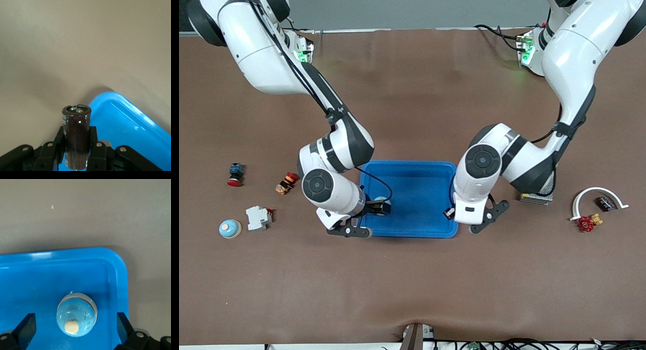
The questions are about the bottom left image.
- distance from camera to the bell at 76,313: 19.1 cm
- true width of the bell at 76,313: 6.1 cm
